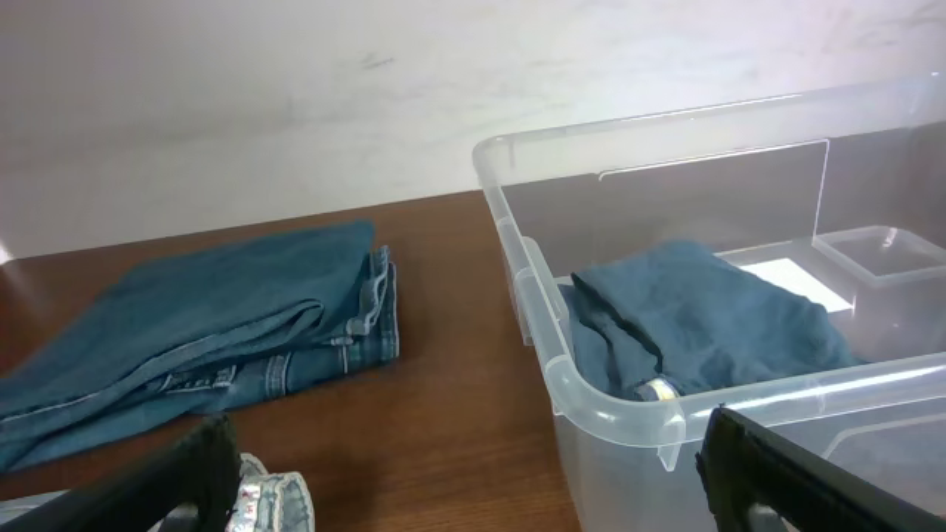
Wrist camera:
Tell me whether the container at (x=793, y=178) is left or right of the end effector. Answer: right
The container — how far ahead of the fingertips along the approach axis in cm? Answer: 32.4
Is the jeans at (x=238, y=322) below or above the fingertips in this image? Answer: above
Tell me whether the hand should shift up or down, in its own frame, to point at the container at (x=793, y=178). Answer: down
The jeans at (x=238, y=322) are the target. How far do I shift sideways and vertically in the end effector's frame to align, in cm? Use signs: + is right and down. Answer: (-16.0, 10.5)
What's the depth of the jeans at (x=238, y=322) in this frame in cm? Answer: 32.5
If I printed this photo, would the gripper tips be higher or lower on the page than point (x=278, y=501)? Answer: higher
